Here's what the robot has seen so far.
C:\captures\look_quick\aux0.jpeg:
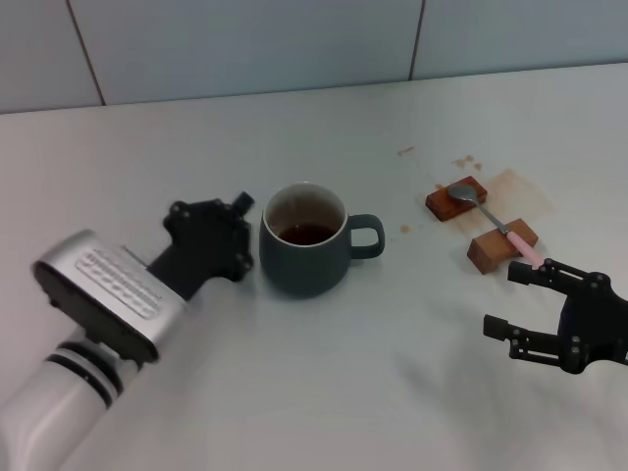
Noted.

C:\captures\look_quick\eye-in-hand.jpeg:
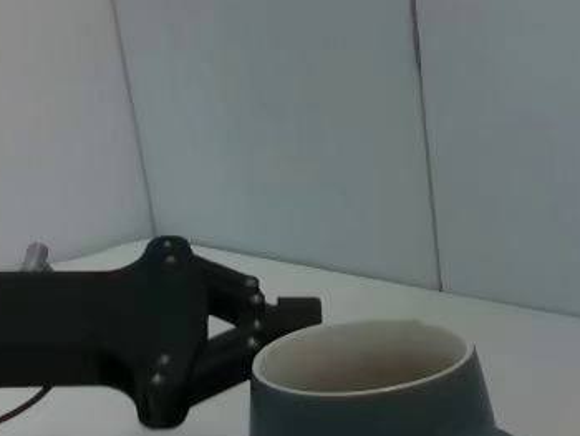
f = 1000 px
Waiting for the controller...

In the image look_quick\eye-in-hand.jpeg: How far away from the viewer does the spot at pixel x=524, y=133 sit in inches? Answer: 25.3 inches or so.
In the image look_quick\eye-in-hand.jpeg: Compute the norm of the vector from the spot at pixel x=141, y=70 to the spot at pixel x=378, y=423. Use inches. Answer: That's roughly 28.9 inches.
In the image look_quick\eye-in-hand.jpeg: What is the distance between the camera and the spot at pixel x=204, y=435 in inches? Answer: Close to 21.1 inches.
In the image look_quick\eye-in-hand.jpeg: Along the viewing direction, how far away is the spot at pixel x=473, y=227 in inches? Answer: The camera is 27.4 inches from the spot at pixel x=473, y=227.
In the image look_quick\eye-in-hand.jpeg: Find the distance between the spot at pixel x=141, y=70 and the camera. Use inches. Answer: Around 40.0 inches.
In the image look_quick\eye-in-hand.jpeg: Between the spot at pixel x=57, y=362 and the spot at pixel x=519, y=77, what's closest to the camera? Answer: The spot at pixel x=57, y=362.
